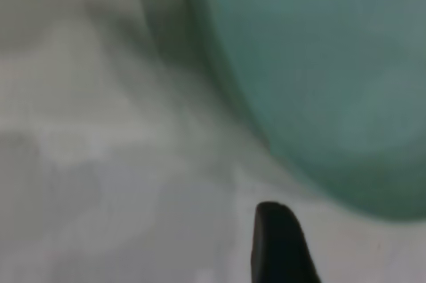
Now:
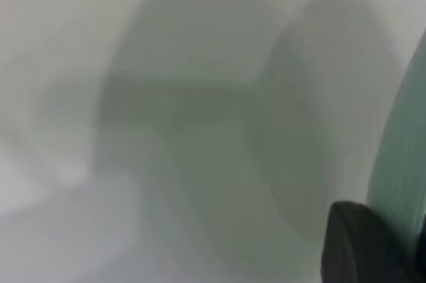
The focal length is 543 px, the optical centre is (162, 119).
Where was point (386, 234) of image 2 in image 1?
on the gripper
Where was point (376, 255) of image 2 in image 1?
on the gripper
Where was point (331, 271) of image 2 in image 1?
on the gripper
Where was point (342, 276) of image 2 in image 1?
on the gripper
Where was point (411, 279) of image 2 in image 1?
on the gripper
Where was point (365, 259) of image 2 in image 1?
on the gripper
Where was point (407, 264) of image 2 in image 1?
on the gripper
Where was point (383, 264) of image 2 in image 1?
on the gripper
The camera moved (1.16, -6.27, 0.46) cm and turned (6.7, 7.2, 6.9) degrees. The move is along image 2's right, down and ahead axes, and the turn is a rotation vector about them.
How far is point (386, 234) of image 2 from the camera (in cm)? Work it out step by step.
Same point in image 1: it moves with the camera, so can't triangulate
Depth ≈ 11.0 cm
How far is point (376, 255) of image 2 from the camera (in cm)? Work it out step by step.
Same point in image 1: it moves with the camera, so can't triangulate
Depth ≈ 10.2 cm
